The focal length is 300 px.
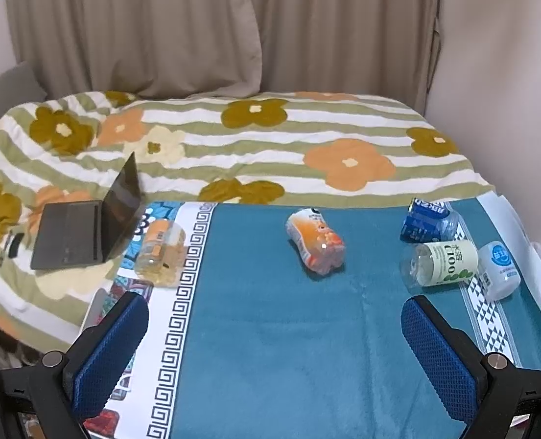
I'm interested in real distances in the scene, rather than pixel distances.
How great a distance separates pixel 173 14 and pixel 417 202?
4.250 ft

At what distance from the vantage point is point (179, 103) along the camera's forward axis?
47.76 inches

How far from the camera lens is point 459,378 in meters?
0.065

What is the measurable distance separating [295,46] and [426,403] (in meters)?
1.463

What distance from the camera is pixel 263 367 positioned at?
32.3 cm

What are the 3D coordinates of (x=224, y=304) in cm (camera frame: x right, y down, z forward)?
(-6.0, 11.2, 38.6)

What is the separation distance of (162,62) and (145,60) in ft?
0.415

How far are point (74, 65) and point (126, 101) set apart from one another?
0.368 m

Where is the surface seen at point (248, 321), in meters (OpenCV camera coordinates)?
(-0.028, 0.130, 0.369)

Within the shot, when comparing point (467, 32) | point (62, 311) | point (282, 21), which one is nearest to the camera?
point (62, 311)

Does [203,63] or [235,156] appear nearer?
[235,156]

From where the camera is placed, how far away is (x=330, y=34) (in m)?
1.234

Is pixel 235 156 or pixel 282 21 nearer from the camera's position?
pixel 235 156

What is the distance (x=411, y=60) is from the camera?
130.7 centimetres

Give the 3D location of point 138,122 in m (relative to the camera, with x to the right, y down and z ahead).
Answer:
(-0.548, -0.395, 1.119)

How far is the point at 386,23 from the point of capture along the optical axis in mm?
1192

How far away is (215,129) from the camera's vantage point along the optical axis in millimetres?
1078

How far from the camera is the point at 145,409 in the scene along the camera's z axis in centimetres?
27.6

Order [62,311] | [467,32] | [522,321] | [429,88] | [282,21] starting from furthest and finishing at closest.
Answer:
[429,88], [282,21], [467,32], [62,311], [522,321]

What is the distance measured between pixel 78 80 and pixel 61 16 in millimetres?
375

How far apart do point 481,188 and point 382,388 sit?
2.479 feet

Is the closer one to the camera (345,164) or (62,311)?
(62,311)

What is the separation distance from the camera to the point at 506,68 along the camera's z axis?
2.472ft
